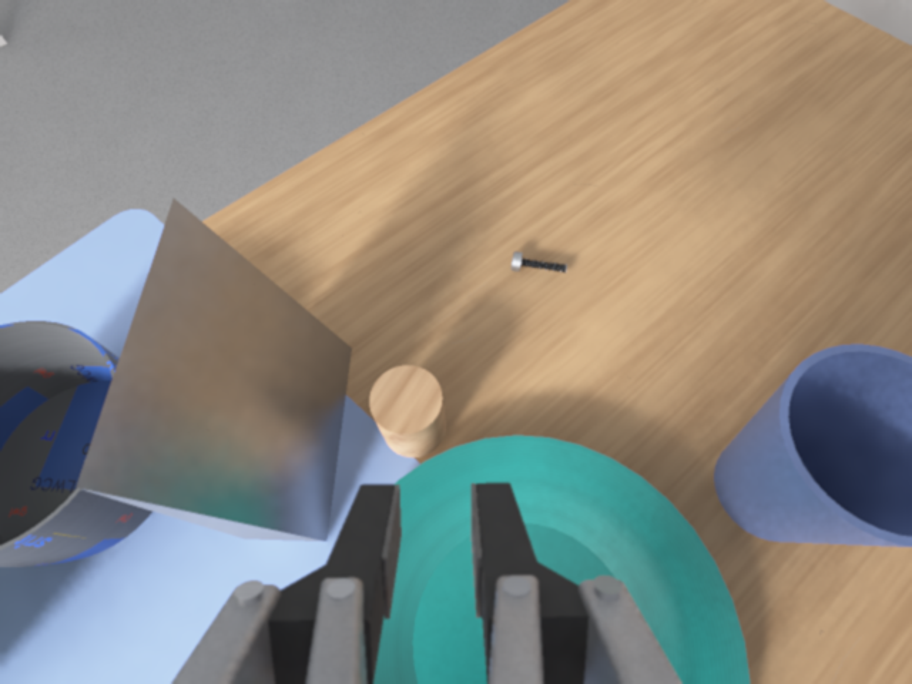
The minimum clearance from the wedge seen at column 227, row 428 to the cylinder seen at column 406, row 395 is 0.8 inches.
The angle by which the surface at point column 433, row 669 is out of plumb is 90 degrees.
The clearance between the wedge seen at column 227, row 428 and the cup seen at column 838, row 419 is 7.3 inches.
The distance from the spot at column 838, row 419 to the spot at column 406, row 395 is 7.4 inches.
